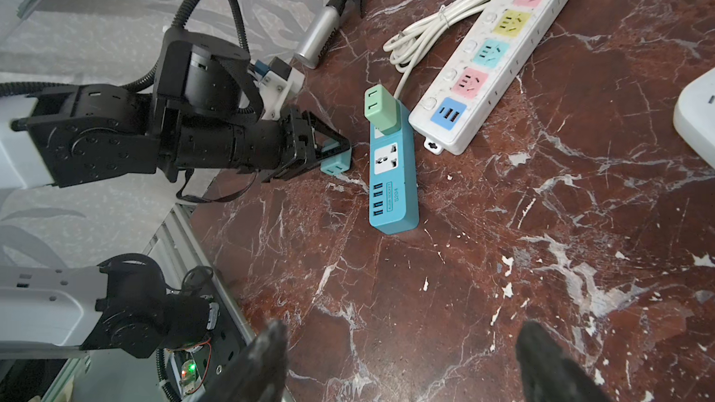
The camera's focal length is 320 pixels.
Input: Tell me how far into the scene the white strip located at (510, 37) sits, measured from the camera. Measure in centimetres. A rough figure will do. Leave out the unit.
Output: 37
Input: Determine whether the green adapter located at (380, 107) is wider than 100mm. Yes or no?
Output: no
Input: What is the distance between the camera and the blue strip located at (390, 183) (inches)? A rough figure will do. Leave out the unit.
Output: 15
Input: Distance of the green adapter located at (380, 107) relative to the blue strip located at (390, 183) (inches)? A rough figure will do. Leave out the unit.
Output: 3
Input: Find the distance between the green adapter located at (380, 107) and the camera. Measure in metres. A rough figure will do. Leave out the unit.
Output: 0.37
